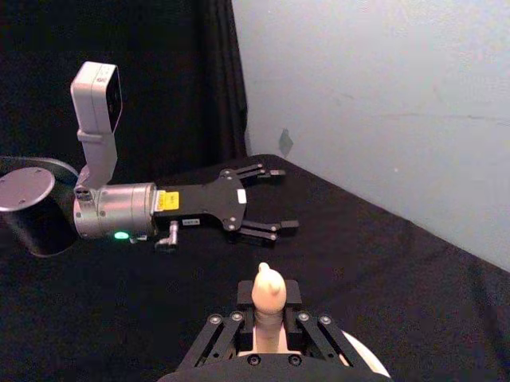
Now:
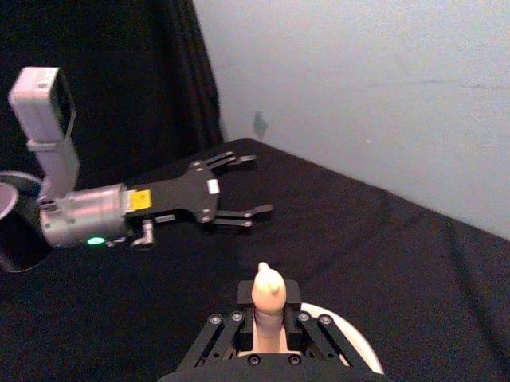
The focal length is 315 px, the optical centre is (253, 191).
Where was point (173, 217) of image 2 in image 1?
[198, 222]
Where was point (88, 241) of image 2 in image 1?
[115, 235]
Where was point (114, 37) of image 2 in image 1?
[154, 44]
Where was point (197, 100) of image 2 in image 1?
[225, 111]
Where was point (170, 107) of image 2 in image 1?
[198, 115]
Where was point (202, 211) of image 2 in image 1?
[229, 219]
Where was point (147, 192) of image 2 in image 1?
[177, 194]
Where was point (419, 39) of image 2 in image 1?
[460, 74]
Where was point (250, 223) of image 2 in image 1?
[275, 236]
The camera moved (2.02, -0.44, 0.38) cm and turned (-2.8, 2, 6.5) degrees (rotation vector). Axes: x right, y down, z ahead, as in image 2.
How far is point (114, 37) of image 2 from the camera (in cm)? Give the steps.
Match in image 1: (154, 44)
Lens distortion: small
With the camera's turn undone = (154, 44) rotated by (2.8, -2, -6.5) degrees = (122, 36)
Disparity in x = 122 - 114 = 8 px, too small to triangulate
Estimated depth: about 77.1 cm
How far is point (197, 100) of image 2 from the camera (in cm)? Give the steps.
Match in image 1: (225, 111)
Lens distortion: small
With the camera's turn undone = (225, 111) rotated by (2.8, -2, -6.5) degrees = (204, 98)
Disparity in x = 204 - 197 = 7 px, too small to triangulate
Estimated depth: about 89.2 cm
